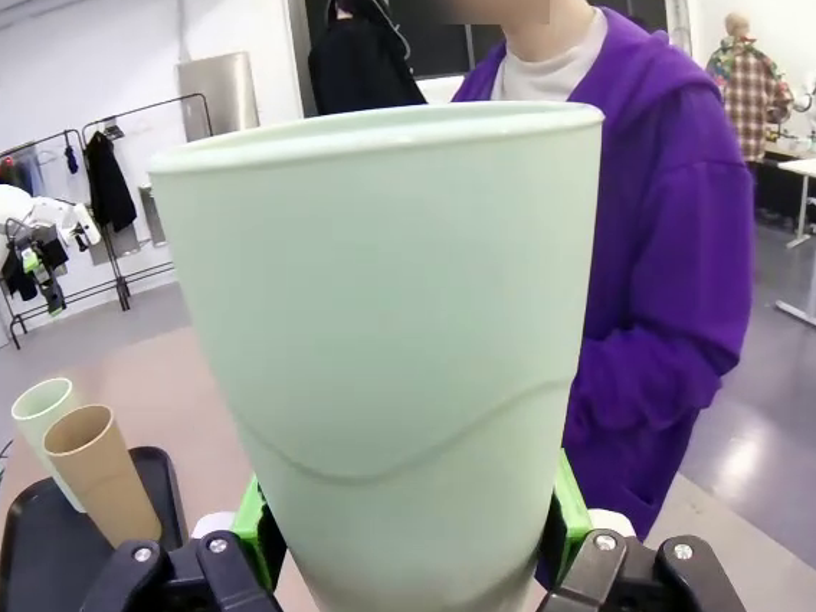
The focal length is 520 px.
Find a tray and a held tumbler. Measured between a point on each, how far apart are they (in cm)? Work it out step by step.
Tray: pixel (13, 540), depth: about 49.1 cm
Held tumbler: pixel (387, 339), depth: about 6.7 cm
Offset across the image: about 57.5 cm
Depth offset = 49.1 - 6.7 = 42.4 cm
Straight-line distance = sqrt(offset across the image^2 + depth offset^2) = sqrt(57.5^2 + 42.4^2) = 71.4 cm
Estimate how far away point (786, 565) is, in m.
1.168
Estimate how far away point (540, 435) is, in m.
0.088
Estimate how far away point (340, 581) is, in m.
0.102
